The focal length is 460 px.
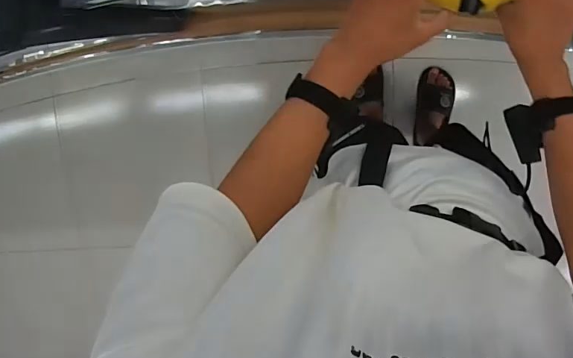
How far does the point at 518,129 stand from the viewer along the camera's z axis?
0.47 meters

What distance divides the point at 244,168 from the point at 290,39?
1119 mm

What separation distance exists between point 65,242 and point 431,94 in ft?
4.76

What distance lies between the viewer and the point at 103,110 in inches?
59.97

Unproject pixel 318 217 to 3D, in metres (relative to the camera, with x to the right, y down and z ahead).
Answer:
(0.025, 0.030, 0.360)

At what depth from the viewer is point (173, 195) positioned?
36.8 cm

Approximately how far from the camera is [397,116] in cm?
136.7

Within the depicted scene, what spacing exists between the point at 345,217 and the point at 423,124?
1.11 metres

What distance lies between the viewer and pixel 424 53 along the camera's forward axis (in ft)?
4.39

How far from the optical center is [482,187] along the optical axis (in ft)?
1.54

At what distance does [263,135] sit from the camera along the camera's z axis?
432 millimetres

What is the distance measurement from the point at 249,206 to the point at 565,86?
0.35 metres

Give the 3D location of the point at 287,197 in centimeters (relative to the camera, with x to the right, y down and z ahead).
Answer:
(0.1, 1.6, 41.8)

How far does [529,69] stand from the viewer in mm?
443

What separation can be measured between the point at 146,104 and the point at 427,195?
4.079 ft

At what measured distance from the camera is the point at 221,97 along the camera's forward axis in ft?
4.81

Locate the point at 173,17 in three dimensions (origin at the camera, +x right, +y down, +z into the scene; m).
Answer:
(-0.346, -0.473, 1.260)
